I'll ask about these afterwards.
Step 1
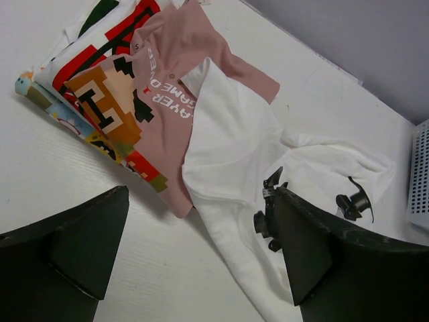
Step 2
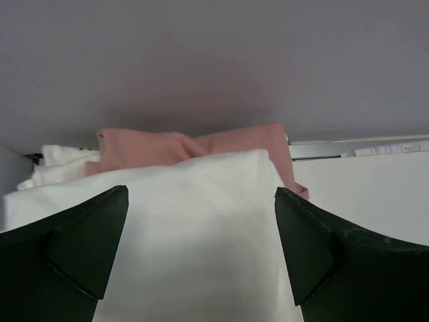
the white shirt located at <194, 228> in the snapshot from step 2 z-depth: 0.208 m
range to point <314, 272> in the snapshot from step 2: 0.092 m
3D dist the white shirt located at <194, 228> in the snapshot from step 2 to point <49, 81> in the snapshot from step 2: 0.165 m
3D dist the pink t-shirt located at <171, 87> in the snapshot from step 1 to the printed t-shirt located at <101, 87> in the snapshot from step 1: 0.093 m
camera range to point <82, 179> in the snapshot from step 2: 0.221 m
